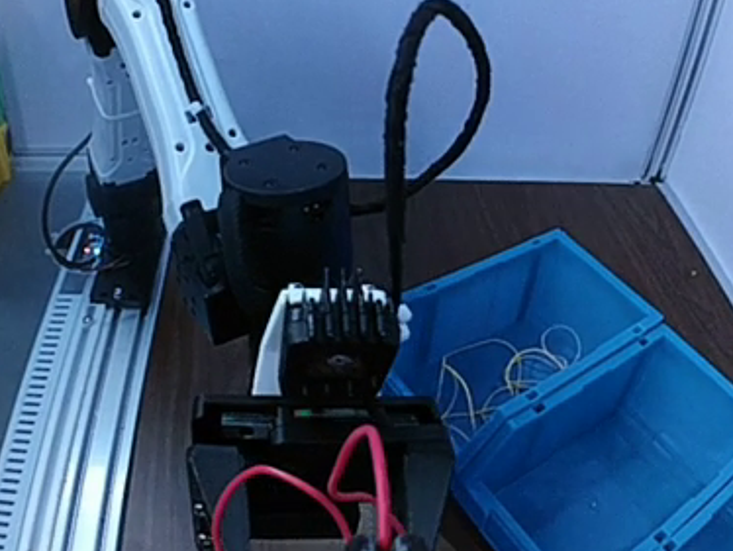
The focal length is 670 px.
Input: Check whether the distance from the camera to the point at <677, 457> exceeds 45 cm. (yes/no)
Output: Yes.
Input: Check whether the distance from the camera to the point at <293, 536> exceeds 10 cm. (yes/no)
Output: Yes.
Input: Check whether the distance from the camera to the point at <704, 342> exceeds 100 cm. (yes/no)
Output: No.
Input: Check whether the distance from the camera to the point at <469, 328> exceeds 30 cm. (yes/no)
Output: Yes.
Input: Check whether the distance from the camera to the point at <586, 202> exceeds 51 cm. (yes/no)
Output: Yes.
